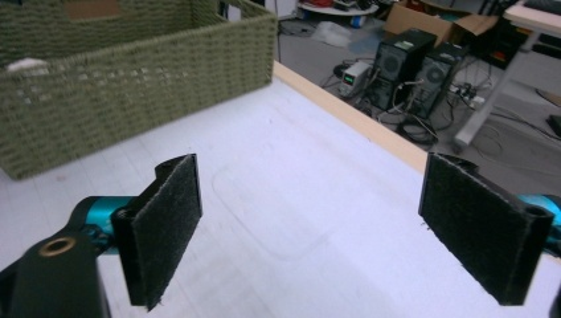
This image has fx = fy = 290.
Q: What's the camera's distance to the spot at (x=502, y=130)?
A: Somewhere near 1.63 metres.
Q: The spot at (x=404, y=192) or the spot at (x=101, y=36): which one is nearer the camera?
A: The spot at (x=404, y=192), it seems.
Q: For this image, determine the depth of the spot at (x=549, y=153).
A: Roughly 1.51 metres.
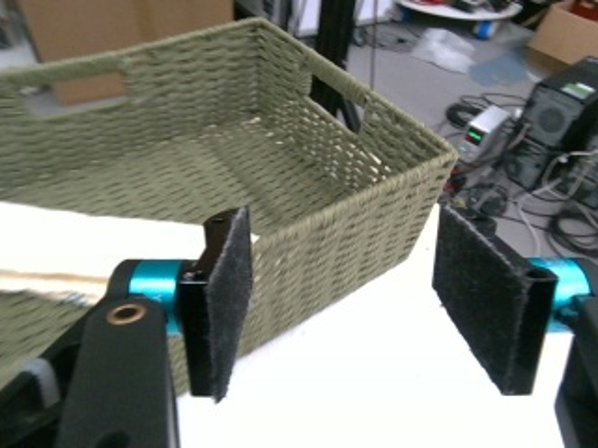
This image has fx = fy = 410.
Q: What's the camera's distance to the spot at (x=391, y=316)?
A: Somewhere near 0.32 metres.
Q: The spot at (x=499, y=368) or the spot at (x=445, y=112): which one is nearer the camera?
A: The spot at (x=499, y=368), it seems.
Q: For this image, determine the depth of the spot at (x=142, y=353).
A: Roughly 0.06 metres.
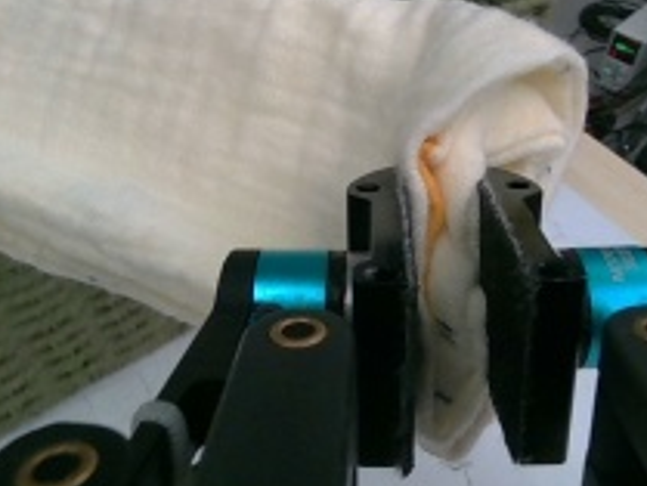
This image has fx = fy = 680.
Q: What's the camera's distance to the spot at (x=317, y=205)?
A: Somewhere near 0.14 metres.
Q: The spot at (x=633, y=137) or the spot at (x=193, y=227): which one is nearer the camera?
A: The spot at (x=193, y=227), it seems.
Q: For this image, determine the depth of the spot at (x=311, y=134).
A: Roughly 0.14 metres.
